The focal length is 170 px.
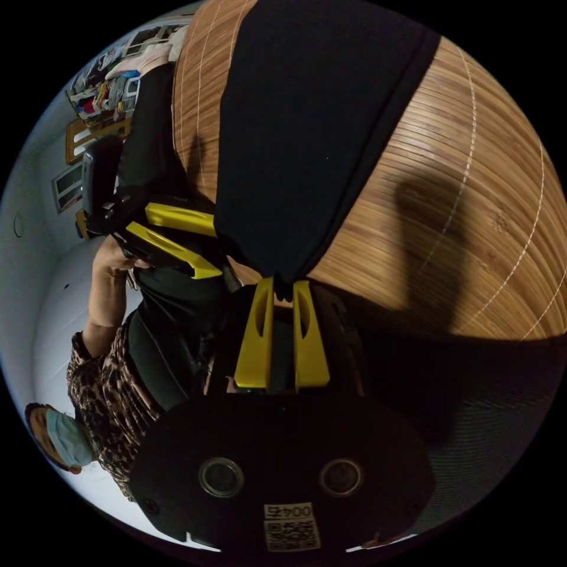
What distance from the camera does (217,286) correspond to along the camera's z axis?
0.295 meters

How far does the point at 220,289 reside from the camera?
299 millimetres

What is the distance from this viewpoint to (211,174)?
0.618ft
